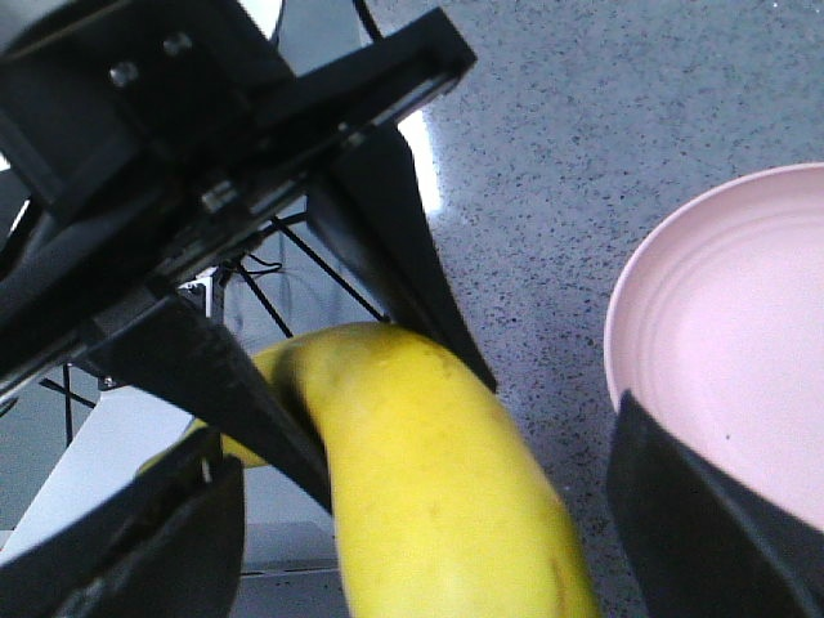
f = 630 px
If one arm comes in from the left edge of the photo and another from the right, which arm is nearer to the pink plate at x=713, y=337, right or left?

right

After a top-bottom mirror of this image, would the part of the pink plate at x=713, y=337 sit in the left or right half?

right

